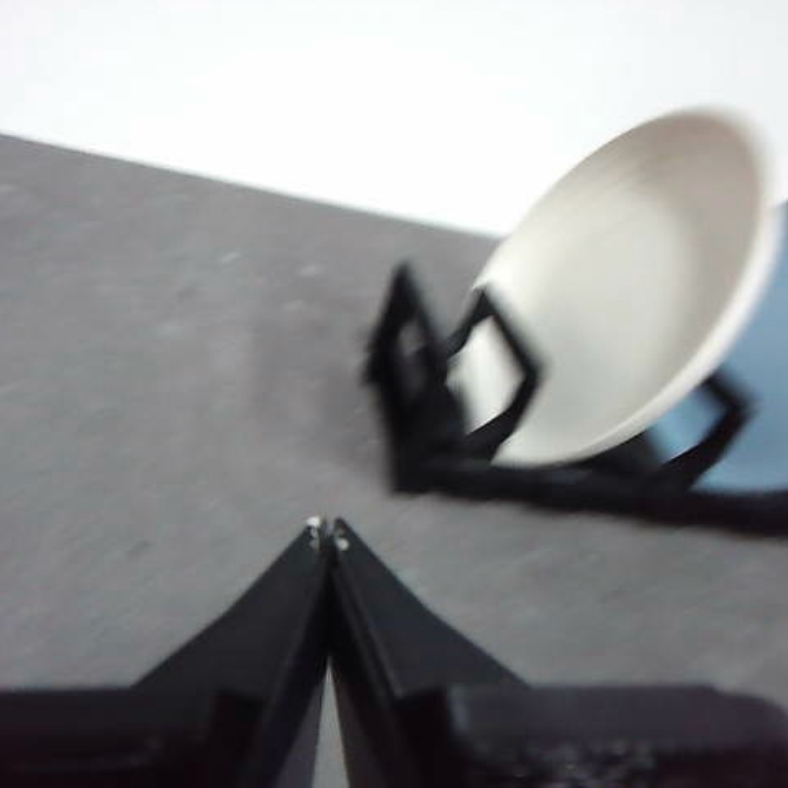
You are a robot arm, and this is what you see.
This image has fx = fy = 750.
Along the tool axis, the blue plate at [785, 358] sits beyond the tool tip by 30 cm.
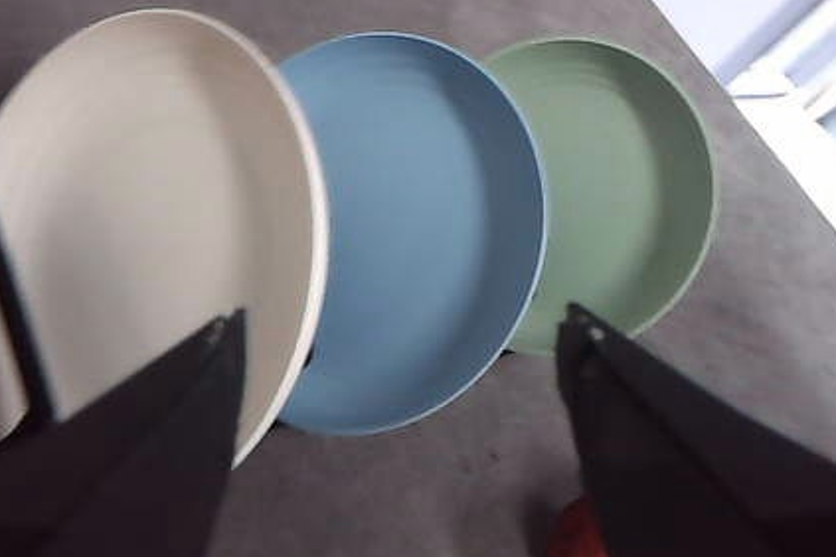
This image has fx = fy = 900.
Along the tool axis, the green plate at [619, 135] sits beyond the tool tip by 41 cm.
